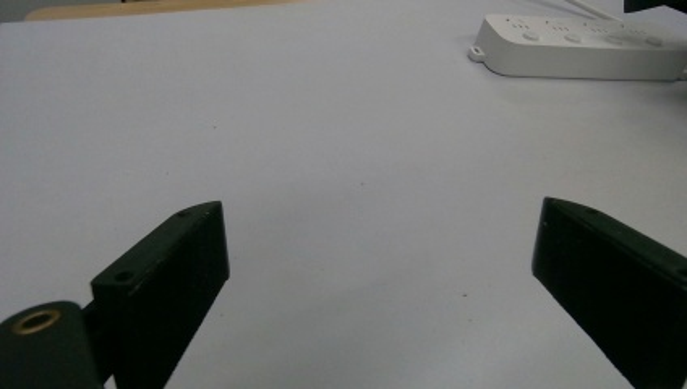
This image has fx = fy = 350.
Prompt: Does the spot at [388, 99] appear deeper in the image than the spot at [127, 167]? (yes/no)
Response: yes

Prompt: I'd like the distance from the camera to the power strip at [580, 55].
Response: 31.7 cm

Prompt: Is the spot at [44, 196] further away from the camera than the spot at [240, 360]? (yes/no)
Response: yes

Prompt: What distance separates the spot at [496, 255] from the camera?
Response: 18.4 cm

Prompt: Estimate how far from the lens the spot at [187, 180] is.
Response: 20.3 cm

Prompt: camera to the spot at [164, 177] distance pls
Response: 20.4 cm

